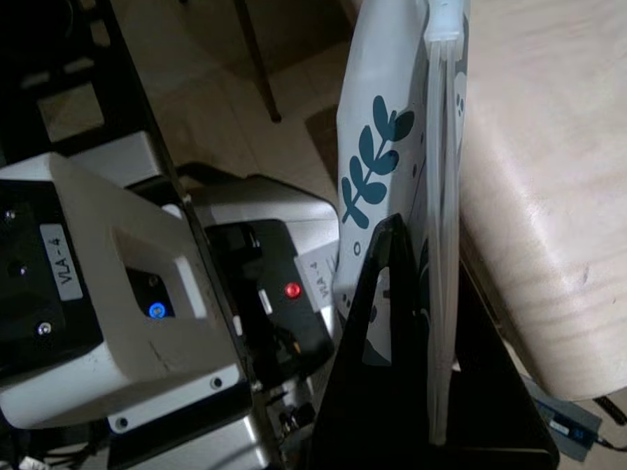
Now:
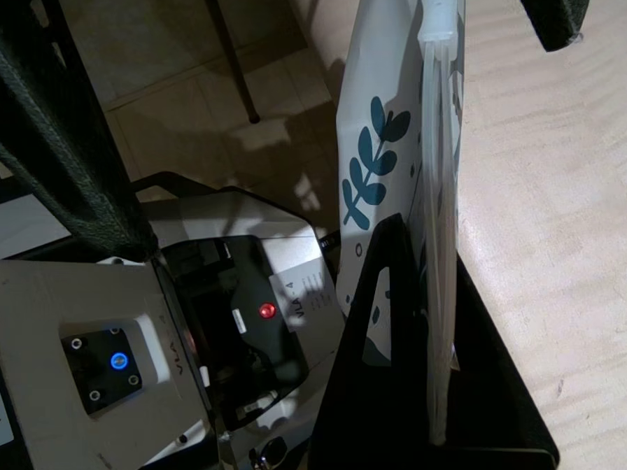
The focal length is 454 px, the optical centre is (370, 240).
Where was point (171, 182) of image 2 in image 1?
[199, 172]
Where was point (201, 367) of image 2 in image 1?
[234, 318]
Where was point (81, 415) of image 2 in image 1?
[135, 306]
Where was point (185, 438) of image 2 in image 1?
[219, 382]
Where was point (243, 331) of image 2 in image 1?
[269, 311]
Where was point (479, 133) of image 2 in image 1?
[497, 45]
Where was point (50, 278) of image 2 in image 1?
[105, 190]
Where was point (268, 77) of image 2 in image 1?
[288, 79]
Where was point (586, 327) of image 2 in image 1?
[607, 218]
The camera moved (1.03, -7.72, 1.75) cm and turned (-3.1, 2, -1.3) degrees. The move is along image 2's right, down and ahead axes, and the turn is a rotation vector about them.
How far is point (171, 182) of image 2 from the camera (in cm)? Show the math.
Same point in image 1: (199, 172)
Lens distortion: small
Without the rotation = (199, 172) rotated by (3.1, -2, 1.3) degrees = (181, 141)
Parallax in y = 141 - 182 = -41 px
Pixels from centre = 141 - 240 = -99 px
Depth = (focal length × move down - pixels from centre × move ahead) / parallax = (454 × (-7.72) - (-99) × 1.75) / (-41) = (-3504.88 - (-173.25)) / (-41) = -3331.63 / (-41) = 81.3 cm
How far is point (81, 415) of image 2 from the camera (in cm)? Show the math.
Same point in image 1: (135, 306)
Lens distortion: small
Without the rotation = (135, 306) rotated by (3.1, -2, 1.3) degrees = (115, 277)
Parallax in y = 277 - 415 = -138 px
Pixels from centre = 277 - 240 = 37 px
Depth = (focal length × move down - pixels from centre × move ahead) / parallax = (454 × (-7.72) - 37 × 1.75) / (-138) = (-3504.88 - 64.75) / (-138) = -3569.63 / (-138) = 25.9 cm
